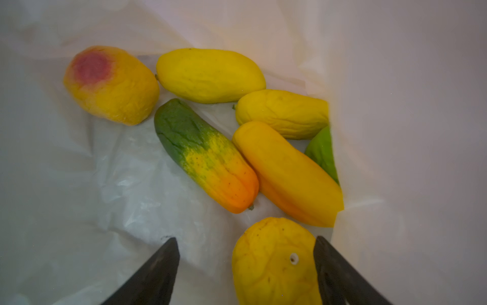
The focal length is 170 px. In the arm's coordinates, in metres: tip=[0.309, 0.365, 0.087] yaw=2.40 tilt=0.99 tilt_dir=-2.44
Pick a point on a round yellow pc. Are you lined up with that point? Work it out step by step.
Round yellow pc: pixel (274, 261)
Where the gripper would land if it went straight down: (234, 247)
Gap right in the picture ≈ 0.024 m
Gap up in the picture ≈ -0.008 m
Picture right, in the arm's axes = (cos(yaw), sin(yaw)) = (cos(2.40), sin(2.40)) = (-0.737, 0.675)
Picture up, in the arm's axes = (-sin(yaw), cos(yaw)) = (-0.675, -0.737)
Move = gap right × picture right + gap up × picture up = 0.024 × (-0.737, 0.675) + (-0.008) × (-0.675, -0.737) = (-0.012, 0.022) m
New position = tip + move = (0.309, 0.365) + (-0.012, 0.022) = (0.297, 0.387) m
Length of the move = √((-0.012)² + 0.022²) = 0.025 m
Lined up (within 0.02 m)? 0.025 ≥ 0.02, so no
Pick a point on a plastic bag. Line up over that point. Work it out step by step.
Plastic bag: pixel (119, 184)
Where the gripper would land if it went straight down: (234, 247)
Gap right in the picture ≈ -0.105 m
Gap up in the picture ≈ 0.049 m
Picture right, in the arm's axes = (cos(yaw), sin(yaw)) = (cos(2.40), sin(2.40)) = (-0.737, 0.675)
Picture up, in the arm's axes = (-sin(yaw), cos(yaw)) = (-0.675, -0.737)
Move = gap right × picture right + gap up × picture up = -0.105 × (-0.737, 0.675) + 0.049 × (-0.675, -0.737) = (0.044, -0.107) m
New position = tip + move = (0.309, 0.365) + (0.044, -0.107) = (0.353, 0.258) m
Length of the move = √(0.044² + (-0.107)²) = 0.116 m
Already lined up (within 0.02 m)? 0.116 ≥ 0.02, so no
